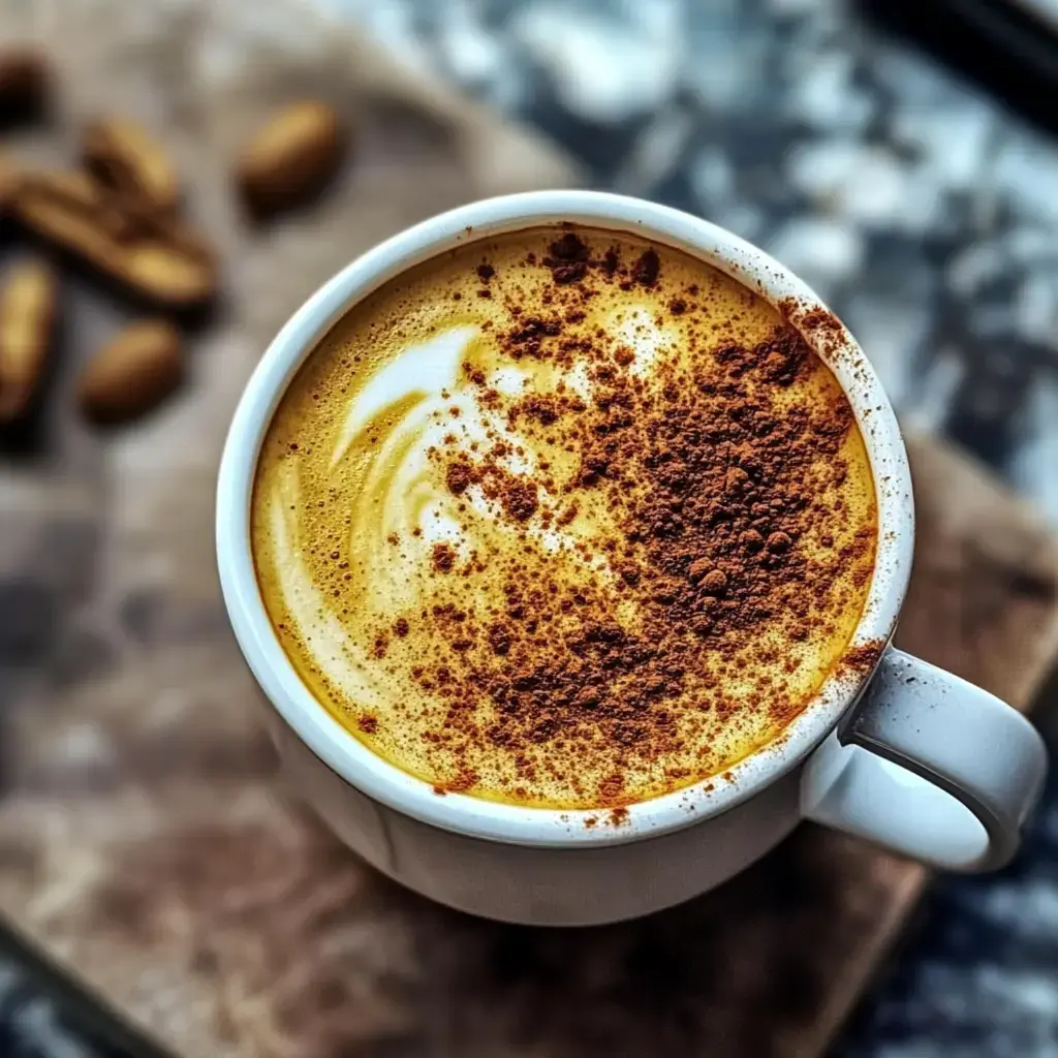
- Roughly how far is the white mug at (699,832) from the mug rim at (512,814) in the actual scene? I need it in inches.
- 1.0 inches
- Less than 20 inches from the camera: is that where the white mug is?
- Yes
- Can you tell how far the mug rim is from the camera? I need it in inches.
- 10.7 inches
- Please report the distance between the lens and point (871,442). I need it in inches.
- 11.4 inches
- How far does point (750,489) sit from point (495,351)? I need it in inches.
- 1.5 inches
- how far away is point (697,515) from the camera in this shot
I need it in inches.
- 11.3 inches
